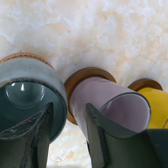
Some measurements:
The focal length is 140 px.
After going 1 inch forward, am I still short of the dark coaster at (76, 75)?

yes

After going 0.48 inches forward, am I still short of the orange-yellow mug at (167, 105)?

yes

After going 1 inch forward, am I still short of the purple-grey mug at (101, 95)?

no

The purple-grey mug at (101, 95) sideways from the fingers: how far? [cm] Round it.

4 to the right

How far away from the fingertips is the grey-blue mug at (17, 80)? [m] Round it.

0.06

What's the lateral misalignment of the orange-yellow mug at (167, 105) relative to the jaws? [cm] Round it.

15 to the right

